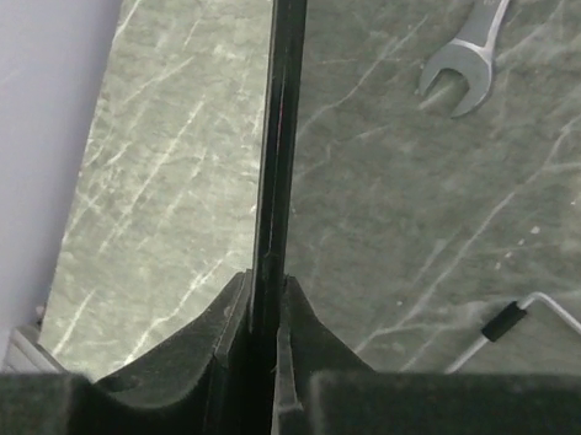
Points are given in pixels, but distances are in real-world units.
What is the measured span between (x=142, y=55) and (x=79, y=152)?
147 millimetres

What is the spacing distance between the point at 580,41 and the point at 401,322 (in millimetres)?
195

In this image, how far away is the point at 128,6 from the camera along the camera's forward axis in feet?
1.601

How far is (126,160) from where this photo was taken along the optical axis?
1.621 ft

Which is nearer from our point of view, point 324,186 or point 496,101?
point 496,101

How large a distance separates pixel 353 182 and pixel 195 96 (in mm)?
165

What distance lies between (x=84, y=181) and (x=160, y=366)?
19.19 inches

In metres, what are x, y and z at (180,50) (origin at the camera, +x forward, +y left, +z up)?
(0.452, 0.094, 0.142)

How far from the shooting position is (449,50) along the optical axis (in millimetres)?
328

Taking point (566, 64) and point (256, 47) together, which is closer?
point (566, 64)

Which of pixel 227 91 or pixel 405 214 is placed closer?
pixel 405 214

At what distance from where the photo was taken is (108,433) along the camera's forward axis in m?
0.032

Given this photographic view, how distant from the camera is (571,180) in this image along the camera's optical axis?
294mm

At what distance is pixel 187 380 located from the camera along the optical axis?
0.075 m

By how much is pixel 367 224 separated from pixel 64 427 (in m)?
0.337

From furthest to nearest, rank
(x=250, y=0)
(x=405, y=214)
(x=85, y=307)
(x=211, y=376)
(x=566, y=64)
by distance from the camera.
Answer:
1. (x=85, y=307)
2. (x=250, y=0)
3. (x=405, y=214)
4. (x=566, y=64)
5. (x=211, y=376)

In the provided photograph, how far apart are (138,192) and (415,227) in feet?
0.859

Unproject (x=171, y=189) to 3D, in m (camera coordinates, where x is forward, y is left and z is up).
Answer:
(0.462, 0.103, 0.024)

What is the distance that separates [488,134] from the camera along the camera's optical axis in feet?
1.042

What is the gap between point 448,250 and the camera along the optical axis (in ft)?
1.090

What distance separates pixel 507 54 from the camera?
31.1 centimetres

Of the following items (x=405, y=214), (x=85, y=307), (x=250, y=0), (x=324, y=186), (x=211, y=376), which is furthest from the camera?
(x=85, y=307)

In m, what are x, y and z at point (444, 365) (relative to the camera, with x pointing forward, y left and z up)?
(0.335, -0.097, -0.093)
